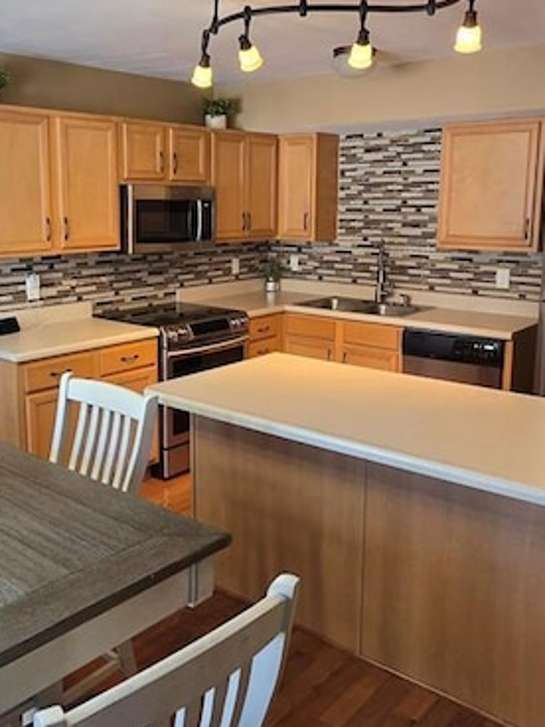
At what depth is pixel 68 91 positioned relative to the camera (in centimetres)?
385

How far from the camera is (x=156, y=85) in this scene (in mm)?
4412

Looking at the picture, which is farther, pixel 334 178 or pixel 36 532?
pixel 334 178

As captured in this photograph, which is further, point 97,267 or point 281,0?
point 97,267

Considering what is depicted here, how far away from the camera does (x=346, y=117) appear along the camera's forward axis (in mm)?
4249

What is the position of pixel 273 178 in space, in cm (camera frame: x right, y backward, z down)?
(-1, -492, -135)

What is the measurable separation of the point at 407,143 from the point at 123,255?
2000mm

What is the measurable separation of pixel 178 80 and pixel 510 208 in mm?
2264

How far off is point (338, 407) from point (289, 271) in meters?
3.12

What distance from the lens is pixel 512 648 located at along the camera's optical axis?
2.24 metres

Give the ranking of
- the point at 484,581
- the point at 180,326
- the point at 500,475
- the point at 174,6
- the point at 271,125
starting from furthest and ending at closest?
the point at 271,125, the point at 180,326, the point at 174,6, the point at 484,581, the point at 500,475

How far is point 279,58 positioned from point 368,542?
268 centimetres

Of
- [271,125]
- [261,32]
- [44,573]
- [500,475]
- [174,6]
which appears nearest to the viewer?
[44,573]

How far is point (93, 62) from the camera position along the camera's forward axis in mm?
3798

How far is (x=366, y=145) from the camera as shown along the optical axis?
479cm

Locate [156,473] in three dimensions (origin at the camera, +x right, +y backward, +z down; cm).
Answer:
(-68, -403, 60)

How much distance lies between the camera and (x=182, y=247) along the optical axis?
15.2 ft

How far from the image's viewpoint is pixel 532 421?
2282mm

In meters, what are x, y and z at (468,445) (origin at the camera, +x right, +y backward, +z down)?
(0.54, -2.06, 0.21)

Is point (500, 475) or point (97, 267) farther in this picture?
point (97, 267)

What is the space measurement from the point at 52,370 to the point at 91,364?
0.72 feet

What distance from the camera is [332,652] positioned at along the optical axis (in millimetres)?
2597

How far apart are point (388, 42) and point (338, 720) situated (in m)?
2.92
